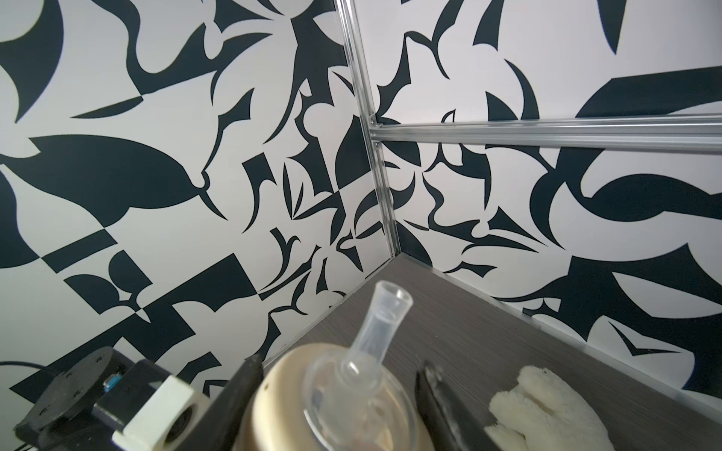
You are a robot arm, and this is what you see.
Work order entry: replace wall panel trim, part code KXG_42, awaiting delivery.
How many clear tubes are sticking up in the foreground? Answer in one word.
One
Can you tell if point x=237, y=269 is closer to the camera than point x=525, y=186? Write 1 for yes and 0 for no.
0
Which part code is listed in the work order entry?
KXG_42
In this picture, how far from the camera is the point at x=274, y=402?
74 millimetres.
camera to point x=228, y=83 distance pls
512 millimetres.
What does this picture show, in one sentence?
A wrist or gripper camera view of a cream-coloured rounded object with a clear tube sticking up from it, in front of a dark grey surface and walls covered in a black-and-white abstract pattern.
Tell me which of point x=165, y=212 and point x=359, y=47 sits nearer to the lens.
Point x=165, y=212.
